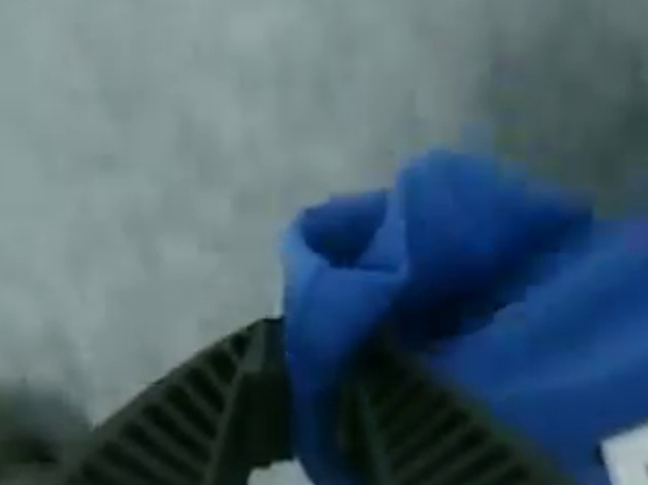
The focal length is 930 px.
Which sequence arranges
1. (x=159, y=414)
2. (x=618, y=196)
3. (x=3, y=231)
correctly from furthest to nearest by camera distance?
(x=3, y=231)
(x=618, y=196)
(x=159, y=414)

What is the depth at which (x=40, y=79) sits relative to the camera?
0.29 meters

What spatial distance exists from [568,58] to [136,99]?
0.424 ft

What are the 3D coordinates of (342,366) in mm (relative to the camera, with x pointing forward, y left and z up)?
(126, -3, -17)

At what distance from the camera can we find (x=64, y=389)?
0.27 m

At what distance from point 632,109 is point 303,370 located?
0.17 metres

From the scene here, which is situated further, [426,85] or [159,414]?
[426,85]

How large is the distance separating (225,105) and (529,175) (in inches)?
3.63

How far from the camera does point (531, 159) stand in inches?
10.13

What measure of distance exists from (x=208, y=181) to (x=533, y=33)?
0.342 ft

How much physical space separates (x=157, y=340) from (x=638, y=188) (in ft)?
0.46

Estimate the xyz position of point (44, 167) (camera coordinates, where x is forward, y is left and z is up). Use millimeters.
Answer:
(284, 85, 23)

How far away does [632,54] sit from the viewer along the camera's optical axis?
0.845 feet

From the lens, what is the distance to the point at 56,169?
11.15 inches

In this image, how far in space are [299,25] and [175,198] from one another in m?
0.06

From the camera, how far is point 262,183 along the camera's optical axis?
0.27 metres

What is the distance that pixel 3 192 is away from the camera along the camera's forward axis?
0.28 m

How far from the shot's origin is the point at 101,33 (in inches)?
11.40

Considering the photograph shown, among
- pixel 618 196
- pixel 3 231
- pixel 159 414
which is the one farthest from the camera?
pixel 3 231

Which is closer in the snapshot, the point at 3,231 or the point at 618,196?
the point at 618,196

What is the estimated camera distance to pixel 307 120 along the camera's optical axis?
0.891 feet

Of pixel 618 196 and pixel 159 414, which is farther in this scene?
pixel 618 196

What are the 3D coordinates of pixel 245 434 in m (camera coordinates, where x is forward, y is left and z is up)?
(0.117, 0.010, -0.024)
